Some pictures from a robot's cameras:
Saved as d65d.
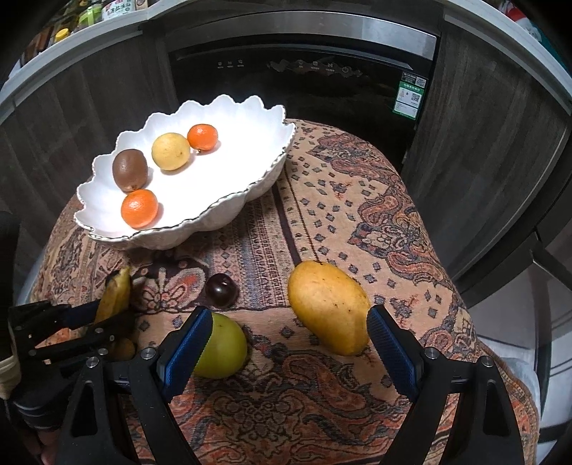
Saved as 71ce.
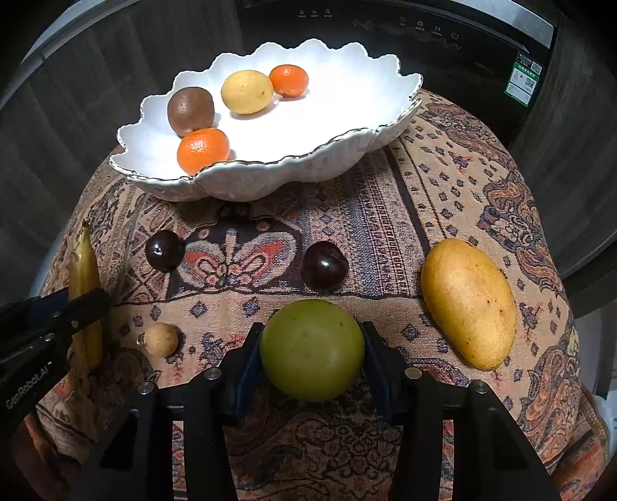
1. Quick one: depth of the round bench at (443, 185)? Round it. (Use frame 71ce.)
17 cm.
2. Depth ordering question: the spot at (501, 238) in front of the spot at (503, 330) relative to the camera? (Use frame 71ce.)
No.
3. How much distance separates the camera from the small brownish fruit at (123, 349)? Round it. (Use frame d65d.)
13 cm.
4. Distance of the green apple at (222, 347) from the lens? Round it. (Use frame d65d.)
12 cm.
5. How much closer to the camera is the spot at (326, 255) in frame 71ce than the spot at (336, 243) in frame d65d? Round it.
8 cm.
